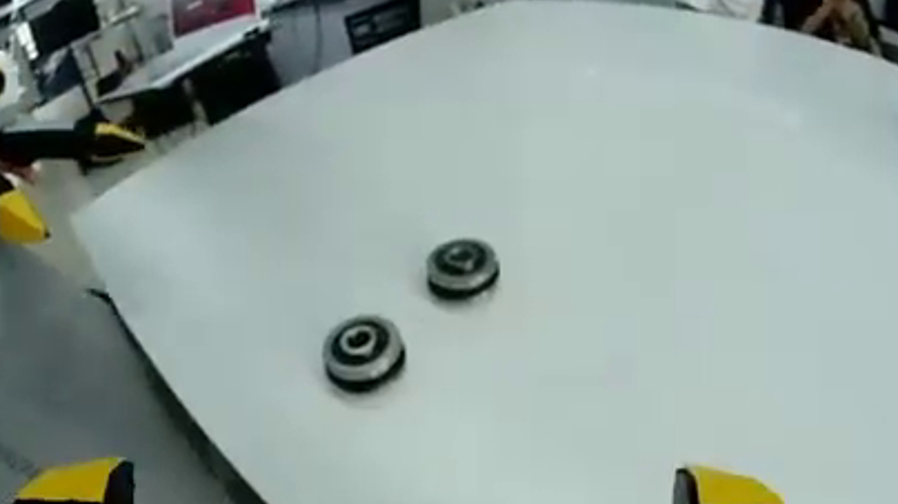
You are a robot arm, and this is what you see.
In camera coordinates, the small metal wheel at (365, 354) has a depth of 23 centimetres.
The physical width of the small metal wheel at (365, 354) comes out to 4 centimetres.
